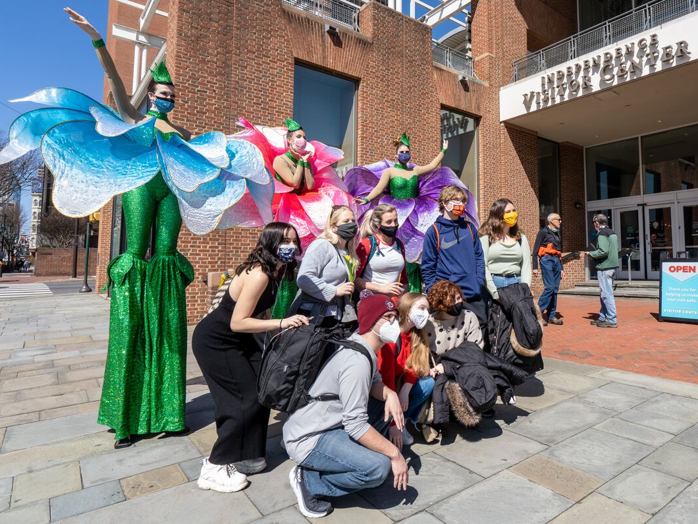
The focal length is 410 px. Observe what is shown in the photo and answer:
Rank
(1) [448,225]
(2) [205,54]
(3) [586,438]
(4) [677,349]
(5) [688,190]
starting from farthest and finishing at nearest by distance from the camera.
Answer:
(5) [688,190], (2) [205,54], (4) [677,349], (1) [448,225], (3) [586,438]

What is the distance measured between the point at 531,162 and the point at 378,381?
13559 millimetres

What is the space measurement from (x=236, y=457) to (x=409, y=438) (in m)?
1.14

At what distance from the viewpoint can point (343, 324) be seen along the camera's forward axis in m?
2.89

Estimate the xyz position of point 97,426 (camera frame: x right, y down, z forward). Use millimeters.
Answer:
(-1954, 1277, 3182)

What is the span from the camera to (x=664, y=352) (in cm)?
546

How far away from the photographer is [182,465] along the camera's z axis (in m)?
2.55

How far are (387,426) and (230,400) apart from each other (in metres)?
0.95

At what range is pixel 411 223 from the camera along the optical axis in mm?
4415

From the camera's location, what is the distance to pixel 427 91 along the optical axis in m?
11.3

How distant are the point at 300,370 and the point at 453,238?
2.13 metres

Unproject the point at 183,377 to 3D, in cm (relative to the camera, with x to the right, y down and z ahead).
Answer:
(-121, 84, 300)

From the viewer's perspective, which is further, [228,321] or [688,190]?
[688,190]

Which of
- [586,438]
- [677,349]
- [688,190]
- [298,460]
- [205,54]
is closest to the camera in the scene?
[298,460]

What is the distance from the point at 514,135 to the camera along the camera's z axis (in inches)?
531

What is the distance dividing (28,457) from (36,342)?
4.72 metres

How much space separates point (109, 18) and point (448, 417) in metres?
28.5

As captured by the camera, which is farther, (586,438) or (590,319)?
(590,319)

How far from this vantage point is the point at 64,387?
13.7 feet

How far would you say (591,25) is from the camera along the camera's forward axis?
1553cm

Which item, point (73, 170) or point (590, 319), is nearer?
point (73, 170)

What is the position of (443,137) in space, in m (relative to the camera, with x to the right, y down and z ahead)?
(2.89, -3.81, 12.58)

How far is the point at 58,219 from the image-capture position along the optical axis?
140 feet
